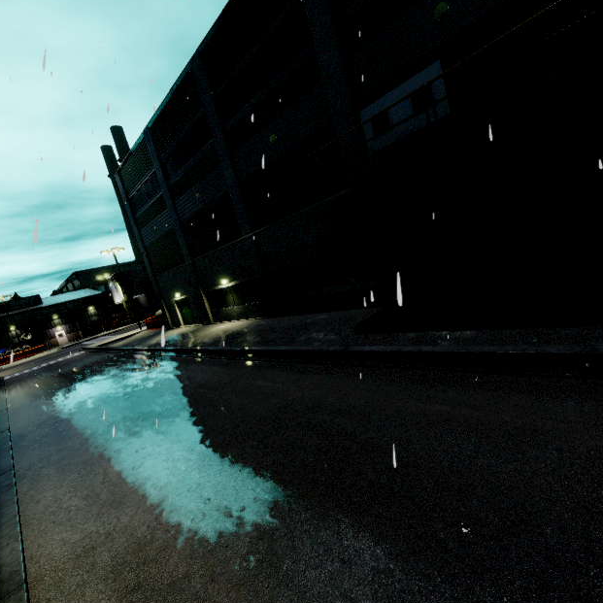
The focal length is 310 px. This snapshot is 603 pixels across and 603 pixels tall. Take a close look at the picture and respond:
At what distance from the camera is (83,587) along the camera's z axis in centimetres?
355

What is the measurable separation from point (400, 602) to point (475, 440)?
2297mm

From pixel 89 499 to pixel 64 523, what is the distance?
48 centimetres

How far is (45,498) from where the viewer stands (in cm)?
574

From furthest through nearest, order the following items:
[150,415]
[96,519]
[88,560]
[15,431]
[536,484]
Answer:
1. [15,431]
2. [150,415]
3. [96,519]
4. [88,560]
5. [536,484]

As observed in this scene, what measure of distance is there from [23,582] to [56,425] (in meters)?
7.67

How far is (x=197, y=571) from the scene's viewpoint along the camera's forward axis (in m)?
3.36

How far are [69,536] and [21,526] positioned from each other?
1370 millimetres

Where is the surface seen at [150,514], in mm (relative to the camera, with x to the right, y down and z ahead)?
(-2209, 3132, 4499)

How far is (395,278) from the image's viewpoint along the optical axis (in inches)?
505

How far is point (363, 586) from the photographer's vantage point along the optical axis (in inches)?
109

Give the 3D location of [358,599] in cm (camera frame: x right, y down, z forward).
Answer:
(50, 259, 266)

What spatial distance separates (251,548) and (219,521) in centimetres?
71

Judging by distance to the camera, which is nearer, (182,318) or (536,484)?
(536,484)

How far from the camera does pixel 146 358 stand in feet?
58.6

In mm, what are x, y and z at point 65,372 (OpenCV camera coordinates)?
(-16567, 5042, 21638)

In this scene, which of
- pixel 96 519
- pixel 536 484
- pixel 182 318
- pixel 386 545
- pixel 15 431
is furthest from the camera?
pixel 182 318

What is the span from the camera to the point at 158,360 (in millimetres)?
16182

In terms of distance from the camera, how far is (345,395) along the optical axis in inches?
255

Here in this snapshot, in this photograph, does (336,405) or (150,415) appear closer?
(336,405)

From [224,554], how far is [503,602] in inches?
107

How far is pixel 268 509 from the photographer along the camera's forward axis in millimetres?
3968

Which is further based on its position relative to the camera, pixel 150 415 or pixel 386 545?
pixel 150 415
